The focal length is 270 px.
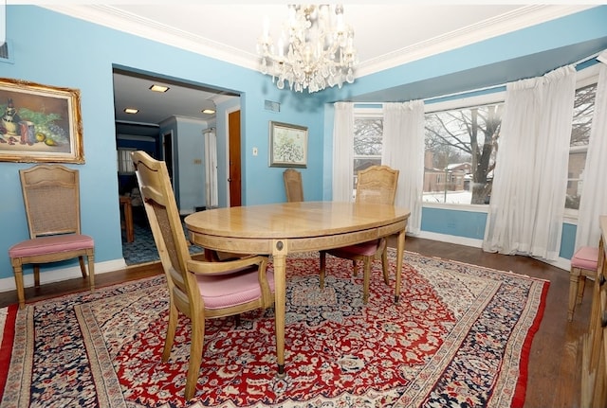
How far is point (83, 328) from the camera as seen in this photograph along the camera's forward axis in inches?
67.6

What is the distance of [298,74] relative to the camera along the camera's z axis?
7.81 ft

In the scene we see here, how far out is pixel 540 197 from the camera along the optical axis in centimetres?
312

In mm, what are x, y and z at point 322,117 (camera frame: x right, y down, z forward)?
(333, -1479, 4680)

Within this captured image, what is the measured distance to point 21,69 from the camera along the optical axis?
89.6 inches

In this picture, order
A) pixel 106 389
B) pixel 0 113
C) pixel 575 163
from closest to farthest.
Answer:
pixel 106 389 < pixel 0 113 < pixel 575 163

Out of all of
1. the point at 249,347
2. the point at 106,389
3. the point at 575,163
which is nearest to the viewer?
the point at 106,389

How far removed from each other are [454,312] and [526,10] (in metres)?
2.81

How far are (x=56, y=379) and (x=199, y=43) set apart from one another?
3276 mm

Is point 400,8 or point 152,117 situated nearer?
point 400,8

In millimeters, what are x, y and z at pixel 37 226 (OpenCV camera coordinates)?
(-2247, 192, 2307)

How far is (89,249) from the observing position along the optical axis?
2250mm

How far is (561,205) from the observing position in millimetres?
2943

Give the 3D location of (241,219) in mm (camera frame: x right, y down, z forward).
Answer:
(-367, 90, 1614)

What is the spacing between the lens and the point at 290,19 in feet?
6.70

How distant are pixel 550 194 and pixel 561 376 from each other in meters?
2.42

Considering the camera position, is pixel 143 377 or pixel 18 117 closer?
pixel 143 377

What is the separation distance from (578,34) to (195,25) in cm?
355

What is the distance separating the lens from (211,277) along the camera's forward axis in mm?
1426

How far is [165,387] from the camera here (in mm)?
1244

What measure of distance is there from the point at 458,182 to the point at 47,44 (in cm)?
498

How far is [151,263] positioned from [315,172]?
2.82 m

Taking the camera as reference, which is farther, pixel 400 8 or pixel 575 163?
pixel 575 163
